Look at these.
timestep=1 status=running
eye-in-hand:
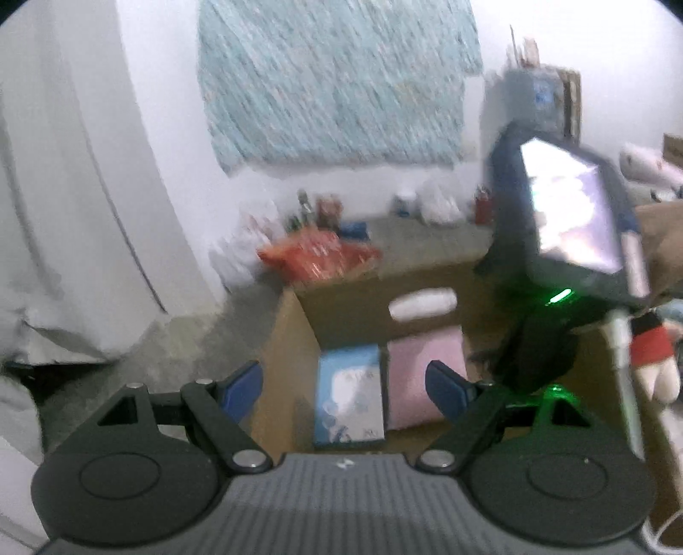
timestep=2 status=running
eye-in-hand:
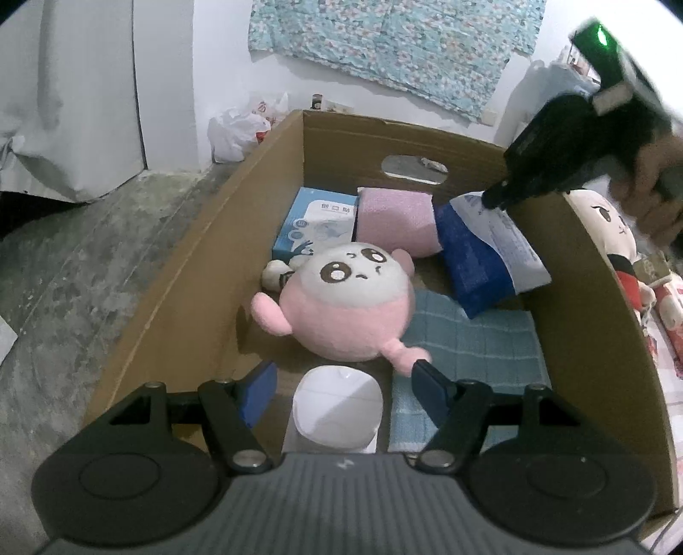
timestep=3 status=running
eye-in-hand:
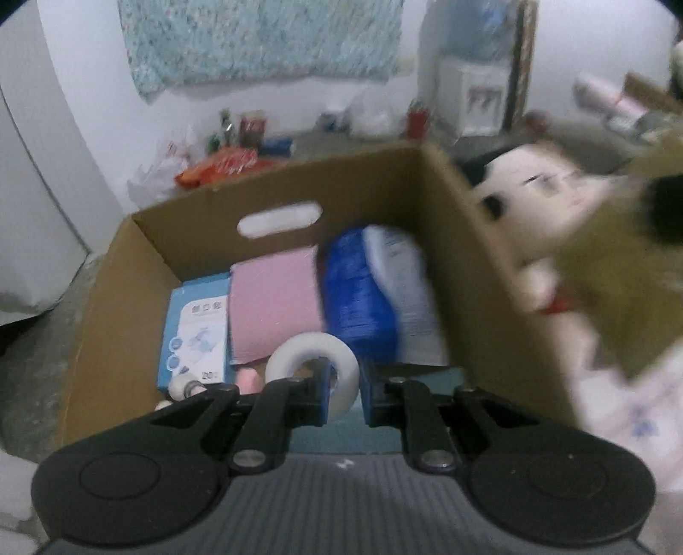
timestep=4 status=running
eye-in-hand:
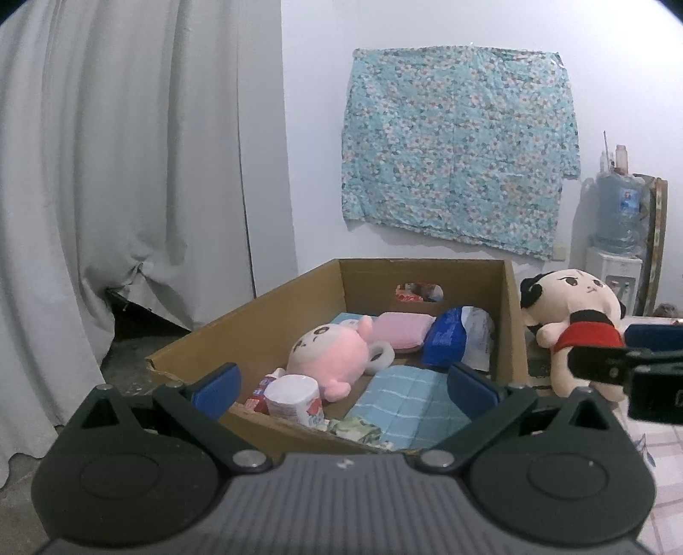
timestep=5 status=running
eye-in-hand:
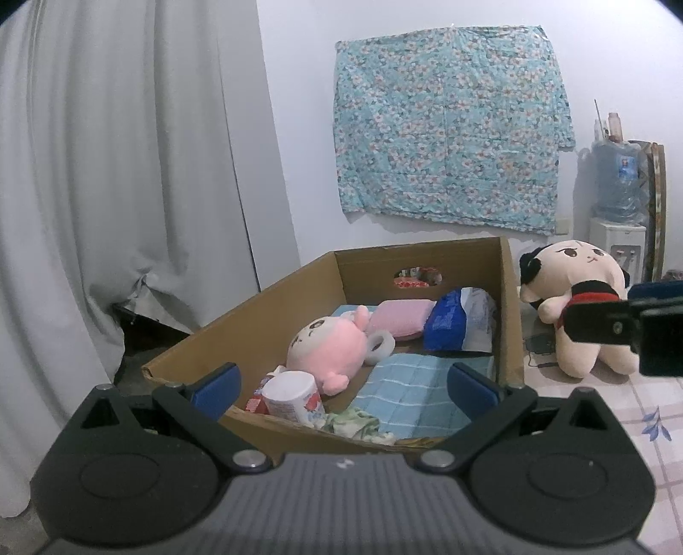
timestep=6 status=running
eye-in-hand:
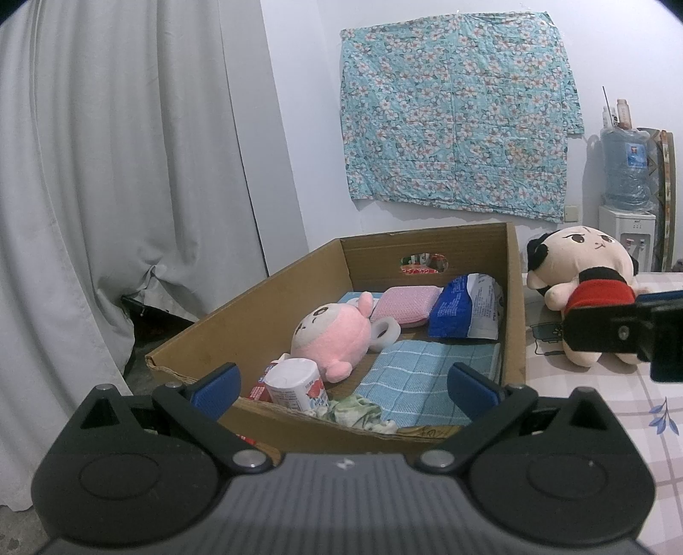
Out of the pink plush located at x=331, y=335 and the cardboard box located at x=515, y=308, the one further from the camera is the pink plush.
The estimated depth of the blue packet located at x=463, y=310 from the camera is 13.3 in.
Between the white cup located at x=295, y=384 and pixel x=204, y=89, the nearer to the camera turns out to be the white cup located at x=295, y=384.
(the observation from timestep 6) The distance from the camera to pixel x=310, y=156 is 63.8 in.
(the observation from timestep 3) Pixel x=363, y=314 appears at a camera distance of 8.8 in.
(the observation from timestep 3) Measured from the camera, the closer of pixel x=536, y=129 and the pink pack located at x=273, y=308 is the pink pack located at x=273, y=308.
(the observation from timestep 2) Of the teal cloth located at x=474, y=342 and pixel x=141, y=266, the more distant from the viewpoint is pixel x=141, y=266.
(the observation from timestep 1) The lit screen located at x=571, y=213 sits 5.0 in from the camera.
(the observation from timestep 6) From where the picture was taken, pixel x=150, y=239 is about 51.1 in away.
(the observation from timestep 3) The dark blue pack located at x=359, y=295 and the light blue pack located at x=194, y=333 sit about 6.0 in from each other.
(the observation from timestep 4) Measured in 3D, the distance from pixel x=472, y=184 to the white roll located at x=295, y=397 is 62.4 in.
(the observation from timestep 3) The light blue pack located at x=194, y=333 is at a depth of 10.4 in.
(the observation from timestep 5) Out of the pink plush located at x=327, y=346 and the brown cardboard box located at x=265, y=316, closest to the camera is the pink plush.
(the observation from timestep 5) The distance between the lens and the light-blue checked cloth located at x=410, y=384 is 11.9 in.
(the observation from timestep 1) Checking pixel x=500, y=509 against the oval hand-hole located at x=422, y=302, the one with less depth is pixel x=500, y=509.
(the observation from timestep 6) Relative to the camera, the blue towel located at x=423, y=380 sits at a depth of 11.2 in.
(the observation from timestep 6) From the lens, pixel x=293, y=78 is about 57.1 in away.
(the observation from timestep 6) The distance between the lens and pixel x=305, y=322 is 12.8 in.
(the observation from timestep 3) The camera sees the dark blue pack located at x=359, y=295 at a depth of 9.2 in.
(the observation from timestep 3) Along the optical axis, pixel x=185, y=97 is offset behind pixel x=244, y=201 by 34.6 in.
